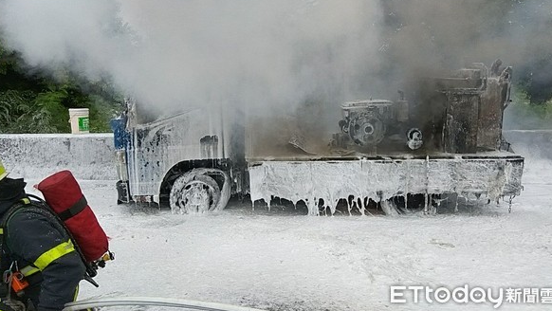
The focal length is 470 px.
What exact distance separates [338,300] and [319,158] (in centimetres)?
266

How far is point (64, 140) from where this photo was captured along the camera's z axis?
942cm

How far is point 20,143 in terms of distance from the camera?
9444 mm

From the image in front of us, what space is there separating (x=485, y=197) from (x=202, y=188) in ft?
13.3

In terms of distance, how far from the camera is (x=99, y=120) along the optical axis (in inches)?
559

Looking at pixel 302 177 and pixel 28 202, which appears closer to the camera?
pixel 28 202

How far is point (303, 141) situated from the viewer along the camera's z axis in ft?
24.6

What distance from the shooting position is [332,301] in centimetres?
424

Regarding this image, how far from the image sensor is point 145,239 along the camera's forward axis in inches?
231

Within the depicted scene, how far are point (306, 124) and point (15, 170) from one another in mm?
5975

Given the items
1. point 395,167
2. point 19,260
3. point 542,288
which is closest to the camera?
point 19,260

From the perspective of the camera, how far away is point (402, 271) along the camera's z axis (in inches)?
189

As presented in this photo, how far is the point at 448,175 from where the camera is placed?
659cm

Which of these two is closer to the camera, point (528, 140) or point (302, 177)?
point (302, 177)

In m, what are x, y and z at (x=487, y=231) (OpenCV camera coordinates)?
(2.70, 0.98, 6.01)

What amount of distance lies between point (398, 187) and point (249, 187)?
6.98 feet

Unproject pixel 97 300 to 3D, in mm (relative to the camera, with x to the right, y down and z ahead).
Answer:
(-1038, 840, 2744)

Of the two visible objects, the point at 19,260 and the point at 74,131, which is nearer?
the point at 19,260

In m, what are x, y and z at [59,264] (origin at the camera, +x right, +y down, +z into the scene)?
(-1.10, 0.55, 2.40)

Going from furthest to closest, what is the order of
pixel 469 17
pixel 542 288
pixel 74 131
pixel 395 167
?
pixel 74 131 > pixel 469 17 > pixel 395 167 > pixel 542 288

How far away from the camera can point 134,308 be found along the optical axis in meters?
4.17

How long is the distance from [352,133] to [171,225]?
2.90 metres

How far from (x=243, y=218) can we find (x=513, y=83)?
752cm
